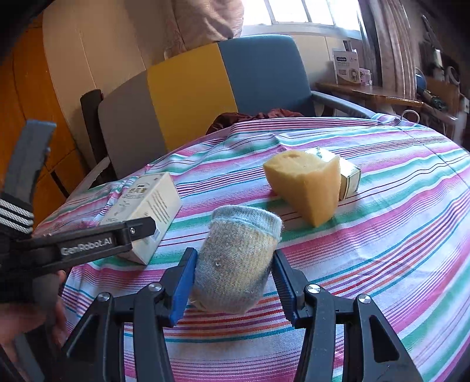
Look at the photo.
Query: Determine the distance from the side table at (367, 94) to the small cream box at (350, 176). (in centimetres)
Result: I'd say 71.8 cm.
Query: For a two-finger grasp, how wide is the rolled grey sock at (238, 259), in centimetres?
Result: Roughly 4.6 cm.
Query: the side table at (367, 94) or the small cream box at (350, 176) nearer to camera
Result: Closer: the small cream box
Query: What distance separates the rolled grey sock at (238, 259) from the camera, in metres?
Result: Close to 0.098 m.
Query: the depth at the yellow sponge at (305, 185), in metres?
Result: I'd say 0.135 m.
